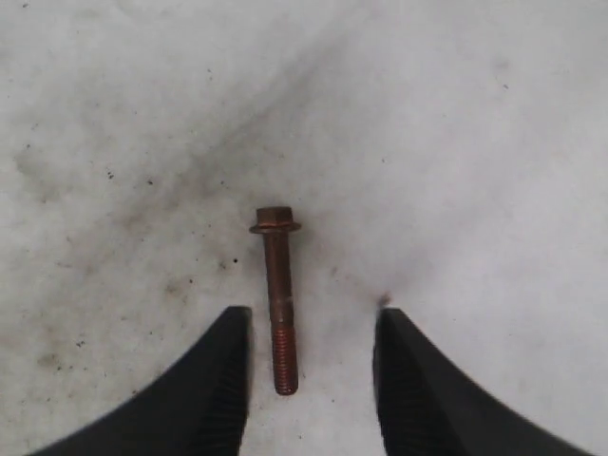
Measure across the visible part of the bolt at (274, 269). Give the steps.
True size ≈ 6.1 cm
Edges: (273, 369), (275, 206)
Apparent size = √((275 − 273)² + (369 − 206)²) = 163 px
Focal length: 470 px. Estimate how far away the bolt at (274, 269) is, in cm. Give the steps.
Distance from the camera = focal length × true size ÷ apparent size = 470 × 6.1 ÷ 163 = 17.6 cm
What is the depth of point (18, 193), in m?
0.16
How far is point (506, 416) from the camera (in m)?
0.07
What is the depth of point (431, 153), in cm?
19.8
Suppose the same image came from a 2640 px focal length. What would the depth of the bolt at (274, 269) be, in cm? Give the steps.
Distance from the camera = focal length × true size ÷ apparent size = 2640 × 6.1 ÷ 163 = 98.8 cm
